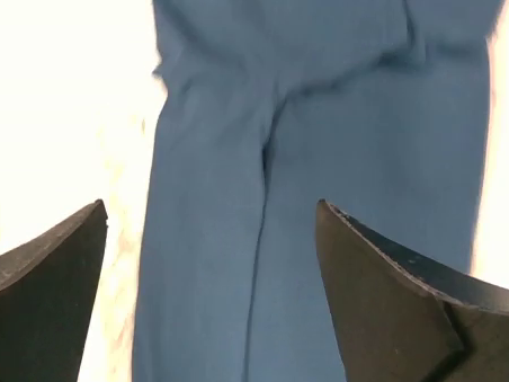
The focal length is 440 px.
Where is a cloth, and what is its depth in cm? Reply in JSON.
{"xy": [326, 10], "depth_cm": 31.7}
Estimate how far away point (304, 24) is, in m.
0.324
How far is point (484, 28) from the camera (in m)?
0.271
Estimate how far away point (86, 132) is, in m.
0.410
